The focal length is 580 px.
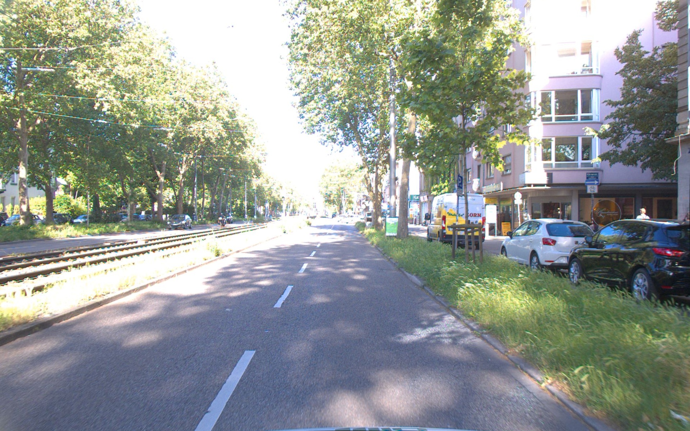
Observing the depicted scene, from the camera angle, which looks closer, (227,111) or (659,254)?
(659,254)

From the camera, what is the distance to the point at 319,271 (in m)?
15.3

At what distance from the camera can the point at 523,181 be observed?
36.8 m

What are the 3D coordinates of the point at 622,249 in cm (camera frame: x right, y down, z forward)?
(503, 67, 1071)

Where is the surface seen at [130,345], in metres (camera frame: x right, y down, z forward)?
(-2.52, 1.45, 6.63)

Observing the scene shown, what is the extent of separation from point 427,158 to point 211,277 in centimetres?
591

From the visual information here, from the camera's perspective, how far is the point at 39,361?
5.90 meters

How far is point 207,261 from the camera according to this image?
1720 cm

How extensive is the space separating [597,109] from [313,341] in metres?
34.3

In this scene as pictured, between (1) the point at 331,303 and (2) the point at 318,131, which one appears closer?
(1) the point at 331,303

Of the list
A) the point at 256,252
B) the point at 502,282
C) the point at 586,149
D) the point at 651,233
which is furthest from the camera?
the point at 586,149

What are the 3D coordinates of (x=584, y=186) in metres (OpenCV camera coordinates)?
(14.32, -1.51, 35.47)

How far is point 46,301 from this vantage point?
852 centimetres

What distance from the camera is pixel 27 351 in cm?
622

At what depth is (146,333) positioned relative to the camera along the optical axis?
7.20 meters

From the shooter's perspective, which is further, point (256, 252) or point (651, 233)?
point (256, 252)

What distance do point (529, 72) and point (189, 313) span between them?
9.88 metres

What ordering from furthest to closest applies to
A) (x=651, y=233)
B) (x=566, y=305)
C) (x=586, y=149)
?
1. (x=586, y=149)
2. (x=651, y=233)
3. (x=566, y=305)

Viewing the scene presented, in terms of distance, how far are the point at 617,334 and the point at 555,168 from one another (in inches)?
1274

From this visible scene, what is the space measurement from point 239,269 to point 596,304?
998 centimetres

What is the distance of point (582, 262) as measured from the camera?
40.9ft

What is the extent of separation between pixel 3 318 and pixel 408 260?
10.5 meters

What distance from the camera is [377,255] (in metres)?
21.7
